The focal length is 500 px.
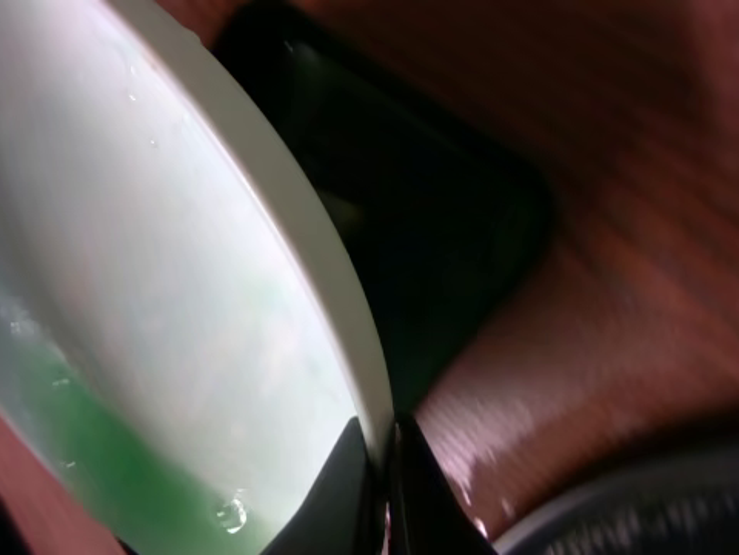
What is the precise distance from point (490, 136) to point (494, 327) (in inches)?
3.27

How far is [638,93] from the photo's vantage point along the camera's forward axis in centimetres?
19.4

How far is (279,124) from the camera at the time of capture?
263mm

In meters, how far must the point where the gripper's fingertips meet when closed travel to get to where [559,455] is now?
0.137

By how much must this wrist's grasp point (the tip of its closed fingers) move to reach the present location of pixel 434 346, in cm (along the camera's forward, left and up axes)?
(13.0, -2.9, 0.4)

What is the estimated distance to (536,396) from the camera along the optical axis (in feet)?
0.678

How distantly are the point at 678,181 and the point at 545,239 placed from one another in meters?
0.052

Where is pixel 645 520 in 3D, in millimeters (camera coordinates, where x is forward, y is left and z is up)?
(183, -102, -90)

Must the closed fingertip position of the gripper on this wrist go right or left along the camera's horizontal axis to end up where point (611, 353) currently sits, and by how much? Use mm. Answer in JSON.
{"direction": "right", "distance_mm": 95}

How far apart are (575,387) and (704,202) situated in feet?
0.279

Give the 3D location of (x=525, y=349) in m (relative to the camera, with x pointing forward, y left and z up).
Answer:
(0.209, -0.066, -0.030)

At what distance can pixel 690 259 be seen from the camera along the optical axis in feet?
0.604

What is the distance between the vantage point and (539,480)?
0.205 meters

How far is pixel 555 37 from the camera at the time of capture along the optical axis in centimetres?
20.8

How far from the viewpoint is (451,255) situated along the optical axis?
223 mm

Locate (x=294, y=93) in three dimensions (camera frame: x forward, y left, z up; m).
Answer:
(0.259, 0.039, 0.095)

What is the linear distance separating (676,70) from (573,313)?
101 millimetres

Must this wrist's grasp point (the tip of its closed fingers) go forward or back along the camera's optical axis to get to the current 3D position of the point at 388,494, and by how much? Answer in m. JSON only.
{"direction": "back", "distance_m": 0.025}

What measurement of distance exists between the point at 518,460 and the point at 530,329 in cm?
5.5

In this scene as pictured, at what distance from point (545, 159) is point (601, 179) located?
24 mm

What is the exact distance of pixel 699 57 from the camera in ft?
0.607

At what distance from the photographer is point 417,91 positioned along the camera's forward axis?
23.2 cm
